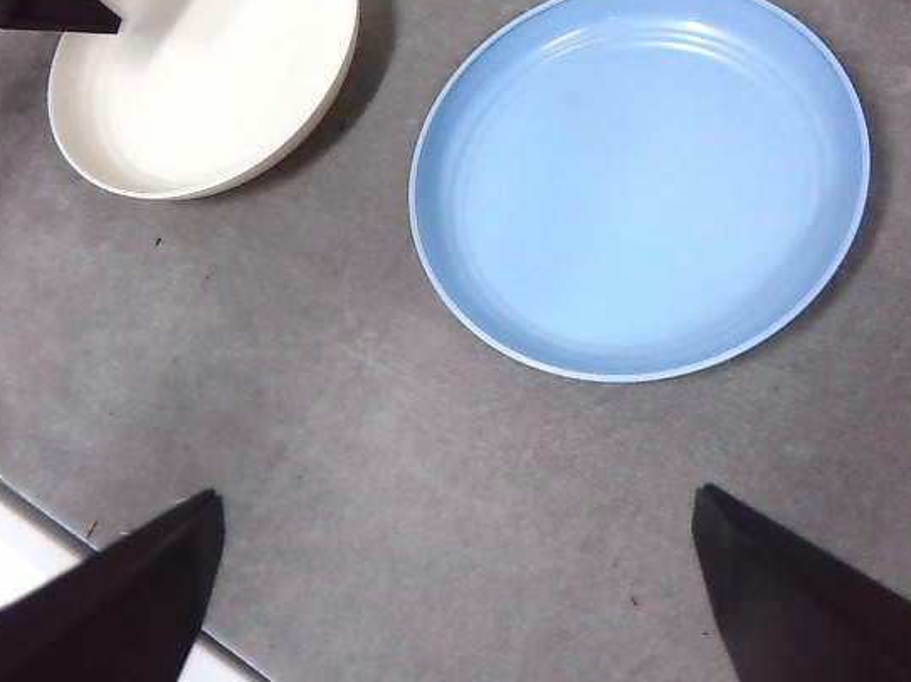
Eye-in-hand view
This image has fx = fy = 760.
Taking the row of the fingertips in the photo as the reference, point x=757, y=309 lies above it.
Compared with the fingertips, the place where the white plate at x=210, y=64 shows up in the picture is higher.
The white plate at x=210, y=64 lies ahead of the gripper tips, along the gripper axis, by 372 mm.
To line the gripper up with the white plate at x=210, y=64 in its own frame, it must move 56 mm up.
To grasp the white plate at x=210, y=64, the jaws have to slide left.
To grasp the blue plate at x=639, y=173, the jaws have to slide right.
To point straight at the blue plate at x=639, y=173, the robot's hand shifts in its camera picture up.
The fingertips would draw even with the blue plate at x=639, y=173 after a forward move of 256 mm.
